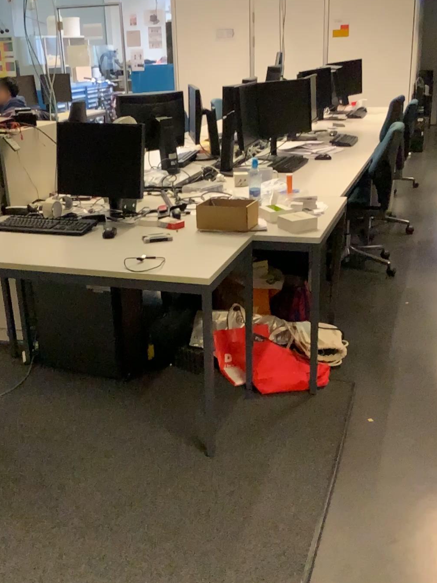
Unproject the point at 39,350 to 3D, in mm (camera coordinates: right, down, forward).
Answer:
(-904, 296, 3446)

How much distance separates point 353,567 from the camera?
207 centimetres

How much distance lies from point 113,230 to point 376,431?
4.50 feet

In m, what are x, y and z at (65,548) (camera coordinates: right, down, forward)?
(-0.48, 0.81, 2.16)

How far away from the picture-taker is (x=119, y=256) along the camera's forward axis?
265 cm

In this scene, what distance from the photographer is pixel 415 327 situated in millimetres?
3767

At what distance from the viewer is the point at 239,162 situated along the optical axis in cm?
421

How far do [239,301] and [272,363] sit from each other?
36cm

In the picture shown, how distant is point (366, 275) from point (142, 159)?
64.7 inches

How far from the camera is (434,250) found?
5052mm

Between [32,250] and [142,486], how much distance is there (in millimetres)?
1031

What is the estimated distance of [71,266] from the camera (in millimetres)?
2571

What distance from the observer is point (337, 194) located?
3648 mm

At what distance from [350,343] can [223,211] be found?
1.06 meters

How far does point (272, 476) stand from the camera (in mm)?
2500

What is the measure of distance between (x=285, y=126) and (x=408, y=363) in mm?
2035

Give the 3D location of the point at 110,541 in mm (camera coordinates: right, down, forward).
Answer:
(-344, 794, 2185)

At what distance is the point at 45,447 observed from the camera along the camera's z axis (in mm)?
2705
